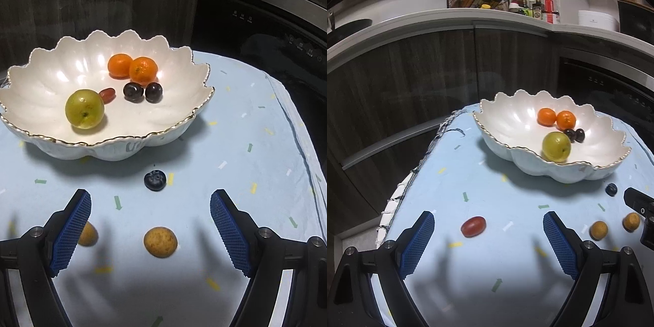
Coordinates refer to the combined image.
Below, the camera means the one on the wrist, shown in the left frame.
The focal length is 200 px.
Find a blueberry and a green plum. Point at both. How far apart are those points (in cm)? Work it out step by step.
Blueberry: pixel (155, 179), depth ≈ 19.4 cm
Green plum: pixel (85, 109), depth ≈ 21.6 cm
Offset in the image plane ≈ 10.8 cm
Depth offset = 21.6 - 19.4 = 2.2 cm
Straight-line distance = √(offset in the image plane² + depth offset²) = √(10.8² + 2.2²) = 11.0 cm
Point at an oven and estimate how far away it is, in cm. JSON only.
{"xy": [292, 43], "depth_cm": 34.3}
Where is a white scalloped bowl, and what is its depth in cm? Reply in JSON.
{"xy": [44, 75], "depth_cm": 28.6}
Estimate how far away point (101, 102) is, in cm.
22.6
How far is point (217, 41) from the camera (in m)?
0.563
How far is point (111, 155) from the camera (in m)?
0.170
